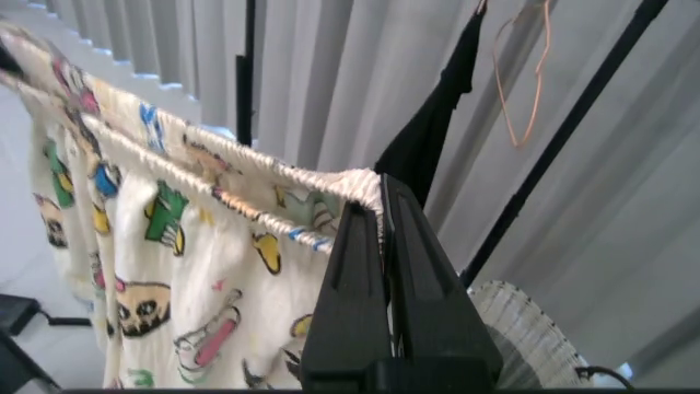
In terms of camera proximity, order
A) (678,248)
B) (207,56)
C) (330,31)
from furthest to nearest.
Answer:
(207,56)
(330,31)
(678,248)

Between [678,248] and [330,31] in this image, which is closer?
[678,248]

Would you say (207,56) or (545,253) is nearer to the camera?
(545,253)

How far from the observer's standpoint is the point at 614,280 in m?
1.165

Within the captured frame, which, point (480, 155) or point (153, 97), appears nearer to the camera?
point (480, 155)

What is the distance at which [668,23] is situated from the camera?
2.534ft

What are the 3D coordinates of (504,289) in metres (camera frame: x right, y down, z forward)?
(0.385, 0.225, 0.860)

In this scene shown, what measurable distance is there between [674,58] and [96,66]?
2.483 metres

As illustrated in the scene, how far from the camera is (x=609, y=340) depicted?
126.1 cm

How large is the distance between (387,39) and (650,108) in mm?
763

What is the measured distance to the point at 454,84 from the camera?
0.573 metres

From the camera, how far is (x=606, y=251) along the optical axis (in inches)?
44.45

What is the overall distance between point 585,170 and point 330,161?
39.06 inches

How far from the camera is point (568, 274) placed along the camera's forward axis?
1242mm

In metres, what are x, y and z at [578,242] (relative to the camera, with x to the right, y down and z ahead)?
(0.768, 0.149, 1.164)

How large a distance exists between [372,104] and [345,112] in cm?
13.6

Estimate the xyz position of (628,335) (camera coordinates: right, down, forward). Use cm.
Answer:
(99.1, 48.6, 122.7)

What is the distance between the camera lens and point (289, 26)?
1.349m

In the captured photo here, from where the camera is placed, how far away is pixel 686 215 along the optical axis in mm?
957

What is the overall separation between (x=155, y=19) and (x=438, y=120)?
5.911 ft

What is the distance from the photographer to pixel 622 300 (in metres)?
1.170

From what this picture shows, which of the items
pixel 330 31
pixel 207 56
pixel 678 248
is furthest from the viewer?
pixel 207 56

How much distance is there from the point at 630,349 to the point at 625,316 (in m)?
0.162
